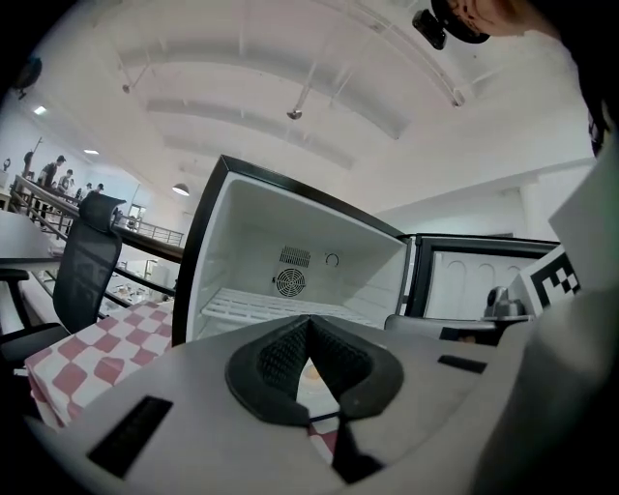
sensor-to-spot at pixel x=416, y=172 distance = 1.72 metres
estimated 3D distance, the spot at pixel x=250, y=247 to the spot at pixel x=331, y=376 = 0.34 metres
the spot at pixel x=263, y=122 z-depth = 2.38 metres
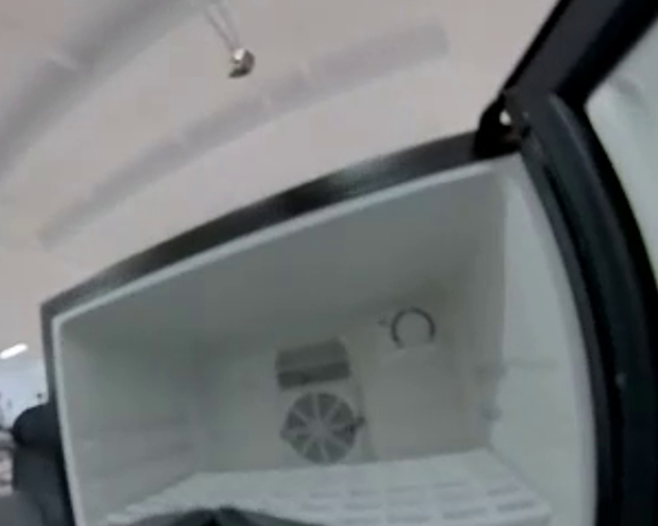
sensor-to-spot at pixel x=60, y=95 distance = 2.16 metres
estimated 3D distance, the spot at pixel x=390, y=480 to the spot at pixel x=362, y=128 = 3.56 metres
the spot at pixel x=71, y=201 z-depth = 3.15 metres
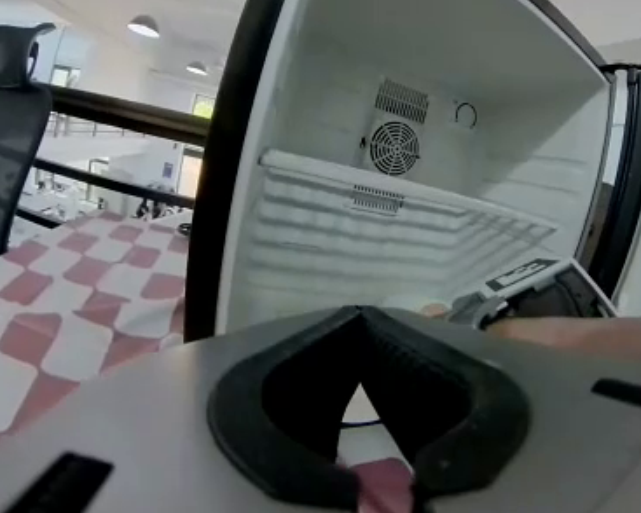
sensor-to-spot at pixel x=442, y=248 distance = 0.43 metres
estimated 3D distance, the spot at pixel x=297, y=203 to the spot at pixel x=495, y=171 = 0.31 metres
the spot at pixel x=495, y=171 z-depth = 0.34 metres
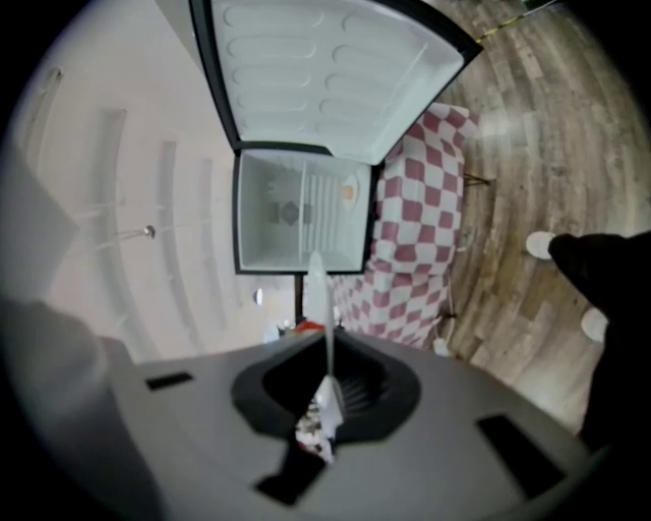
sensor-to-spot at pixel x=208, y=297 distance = 3.43 metres
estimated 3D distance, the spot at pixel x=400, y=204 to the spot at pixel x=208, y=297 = 4.72 metres
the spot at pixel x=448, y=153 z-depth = 0.39 metres
